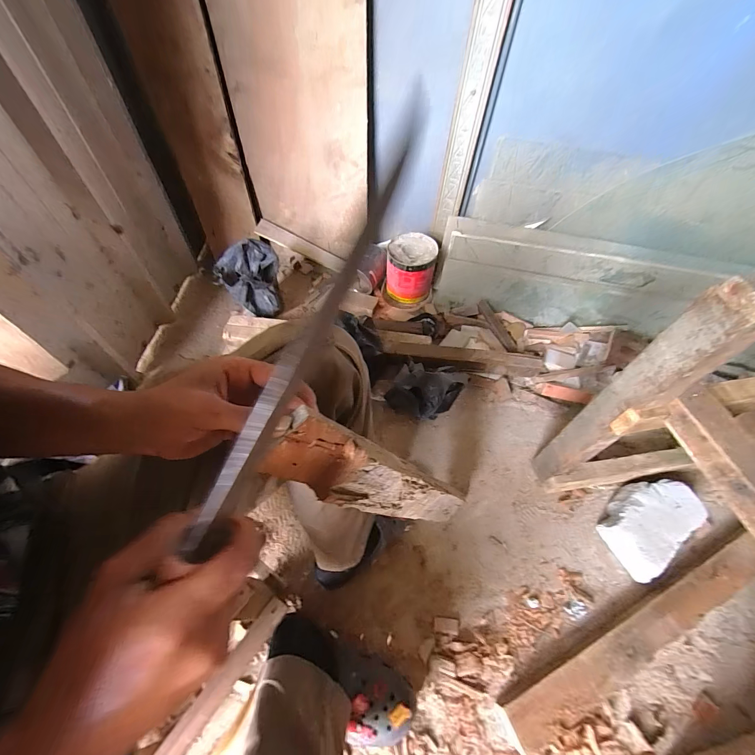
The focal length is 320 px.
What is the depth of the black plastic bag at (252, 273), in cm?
89.1
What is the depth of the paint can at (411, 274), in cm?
103.0
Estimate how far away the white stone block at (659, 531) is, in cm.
67.7
